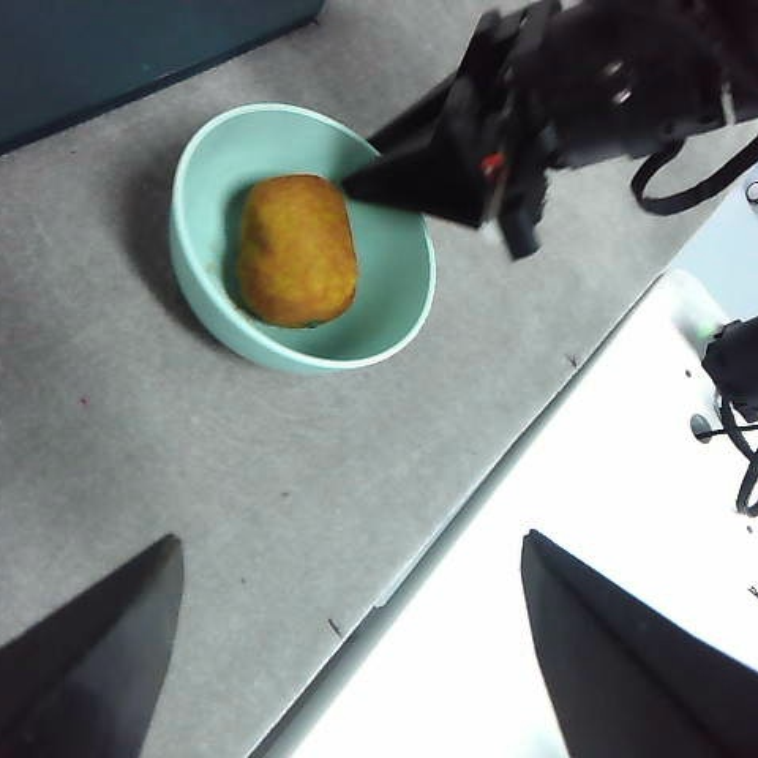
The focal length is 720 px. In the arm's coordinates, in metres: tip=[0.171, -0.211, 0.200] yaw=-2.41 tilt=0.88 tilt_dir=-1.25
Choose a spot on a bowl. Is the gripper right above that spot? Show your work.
Bowl: pixel (253, 142)
Going straight down, the gripper lands at: (149, 639)
Gap right in the image: about 0.013 m
Gap up in the image: about 0.206 m
Image right, in the arm's axes = (cos(yaw), sin(yaw)) = (cos(-2.41), sin(-2.41)) = (-0.744, -0.668)
Image up, in the arm's axes = (-sin(yaw), cos(yaw)) = (0.668, -0.744)
Move = gap right * image right + gap up * image up = 0.013 * (-0.744, -0.668) + 0.206 * (0.668, -0.744) = (0.128, -0.162) m
New position = tip + move = (0.171, -0.211) + (0.128, -0.162) = (0.299, -0.373) m
Distance to move = sqrt(0.128^2 + (-0.162)^2) = 0.206 m
Lined up (within 0.02 m)? 0.206 >= 0.02, so no
